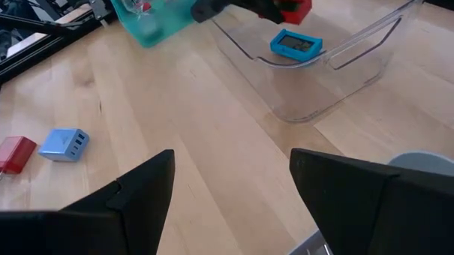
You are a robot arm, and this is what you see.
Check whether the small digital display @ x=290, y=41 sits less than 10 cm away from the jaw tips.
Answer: No.
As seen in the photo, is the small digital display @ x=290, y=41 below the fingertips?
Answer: No.
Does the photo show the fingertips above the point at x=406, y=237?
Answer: Yes.
